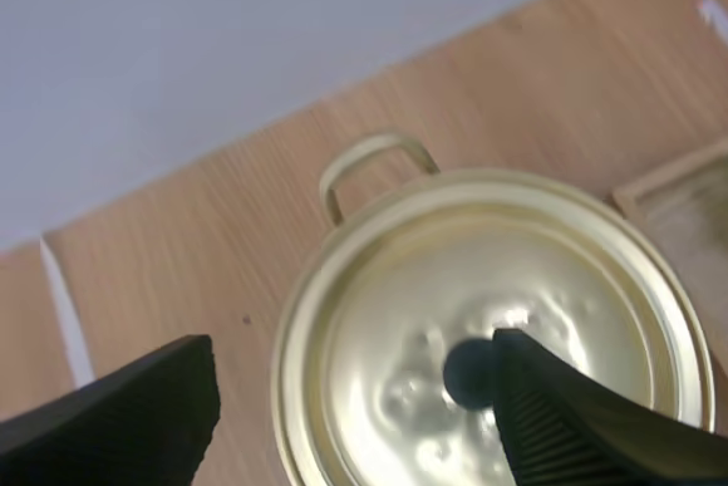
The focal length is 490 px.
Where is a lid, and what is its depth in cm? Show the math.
Position in the image: (566, 274)
Edges: (275, 342), (706, 342)
Span in the image = 706 - 275 = 431 px
True span ≈ 17.3 cm
Depth = focal length · true span / span in the image = 490 · 17.3 / 431 = 19.7 cm
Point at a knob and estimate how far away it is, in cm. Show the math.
Position in the image: (467, 374)
Edges: (468, 339), (468, 410)
Span in the image = 410 - 339 = 71 px
True span ≈ 2.6 cm
Depth = focal length · true span / span in the image = 490 · 2.6 / 71 = 17.9 cm
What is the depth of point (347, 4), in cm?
26.8
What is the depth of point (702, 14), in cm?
31.2
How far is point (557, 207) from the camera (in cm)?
20.9
